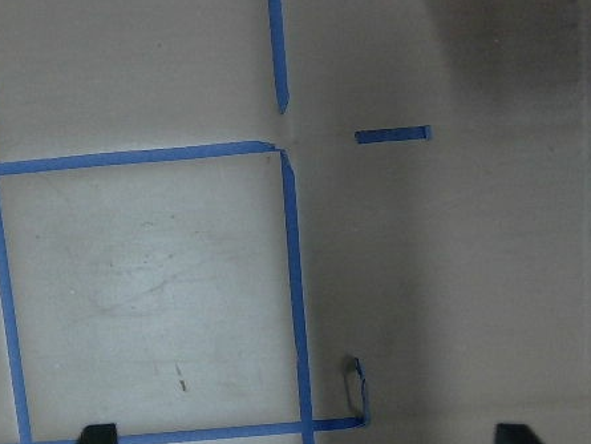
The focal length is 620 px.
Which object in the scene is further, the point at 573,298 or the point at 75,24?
the point at 573,298

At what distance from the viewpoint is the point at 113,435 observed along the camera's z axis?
0.140 meters

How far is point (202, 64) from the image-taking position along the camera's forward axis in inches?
18.86

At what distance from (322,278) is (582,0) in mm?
297

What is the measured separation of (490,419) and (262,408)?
0.633ft

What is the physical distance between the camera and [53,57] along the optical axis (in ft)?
1.551

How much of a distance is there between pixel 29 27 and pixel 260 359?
0.324 meters

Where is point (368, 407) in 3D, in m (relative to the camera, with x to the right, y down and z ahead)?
(0.061, 0.156, 0.526)

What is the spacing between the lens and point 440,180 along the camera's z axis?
0.501 meters

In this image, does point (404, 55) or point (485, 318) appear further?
point (485, 318)

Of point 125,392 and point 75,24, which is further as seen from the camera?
point 125,392

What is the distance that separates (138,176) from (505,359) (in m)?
0.338

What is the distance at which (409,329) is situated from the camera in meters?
0.518

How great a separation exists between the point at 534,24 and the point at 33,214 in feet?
1.392

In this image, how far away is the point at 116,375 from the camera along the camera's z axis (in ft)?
1.678

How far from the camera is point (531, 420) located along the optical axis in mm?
534

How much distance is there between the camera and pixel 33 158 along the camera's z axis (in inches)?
19.02

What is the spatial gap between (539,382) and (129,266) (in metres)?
0.355

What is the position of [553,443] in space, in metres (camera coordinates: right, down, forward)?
(0.218, 0.188, 0.538)

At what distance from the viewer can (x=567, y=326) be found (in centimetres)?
52.4

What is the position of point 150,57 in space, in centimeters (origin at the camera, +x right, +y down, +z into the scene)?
(-11.4, -12.9, 47.7)
